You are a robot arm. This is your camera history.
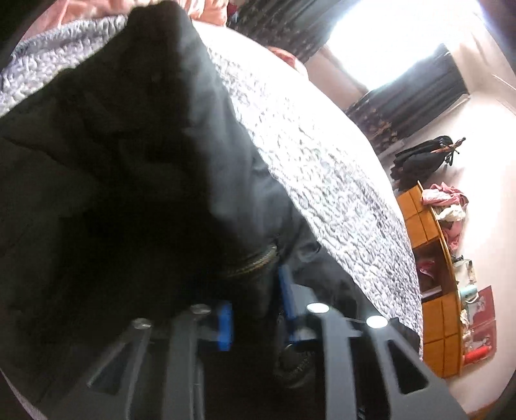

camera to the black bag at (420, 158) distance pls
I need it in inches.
The depth of the black bag at (420, 158) is 69.4 inches.
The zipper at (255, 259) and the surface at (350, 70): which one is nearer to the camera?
Comparing how far the zipper at (255, 259) and the surface at (350, 70) are from the camera, the nearer is the zipper at (255, 259).
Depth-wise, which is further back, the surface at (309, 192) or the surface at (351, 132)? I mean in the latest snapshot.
Between the surface at (309, 192) and the surface at (351, 132), the greater distance from the camera belongs to the surface at (351, 132).
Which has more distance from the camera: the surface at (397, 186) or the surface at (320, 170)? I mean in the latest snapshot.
Looking at the surface at (320, 170) and the surface at (397, 186), the one further back is the surface at (397, 186).
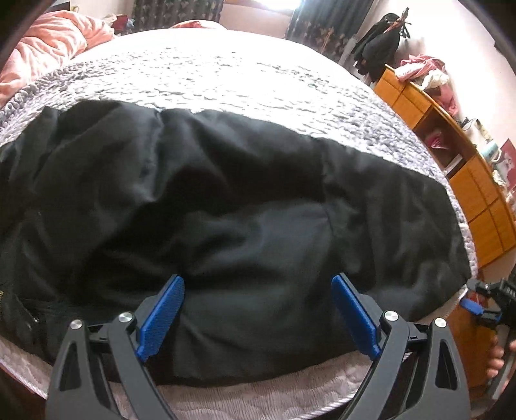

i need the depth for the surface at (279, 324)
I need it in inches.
The surface at (279, 324) appears at a camera distance of 4.6 inches.
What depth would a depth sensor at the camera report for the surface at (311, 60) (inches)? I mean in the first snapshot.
Along the camera's viewing axis, the surface at (311, 60) is 79.8 inches out.
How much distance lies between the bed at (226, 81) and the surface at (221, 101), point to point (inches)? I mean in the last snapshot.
The real-world distance between the bed at (226, 81) and the surface at (221, 101) is approximately 3.5 inches.
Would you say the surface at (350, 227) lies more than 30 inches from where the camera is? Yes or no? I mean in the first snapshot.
no
